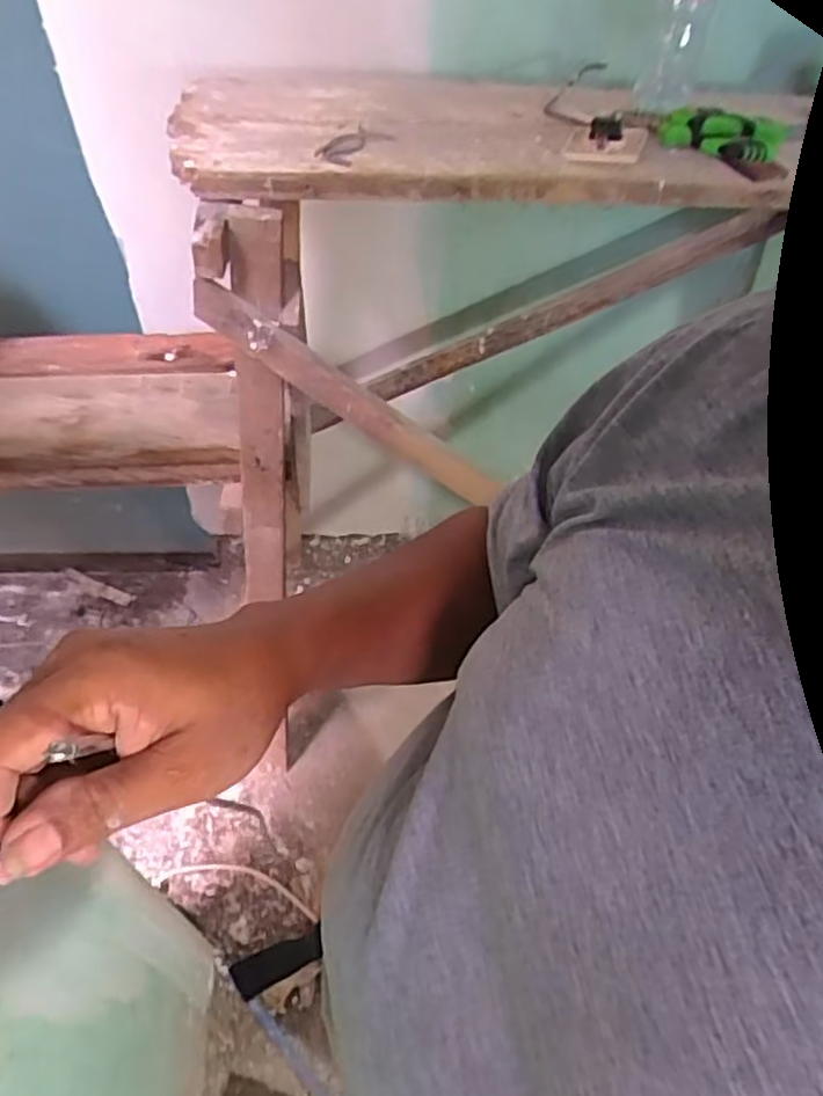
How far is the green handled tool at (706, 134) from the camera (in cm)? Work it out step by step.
Opposite edges: (622, 114), (781, 148)
True size parallel to the image plane ≈ 17.5 cm
Apparent size = √((781 - 622)² + (148 - 114)²) = 163 px
Focal length ≈ 740 px
Depth = focal length · true size / apparent size = 740 · 17.5 / 163 = 79.4 cm
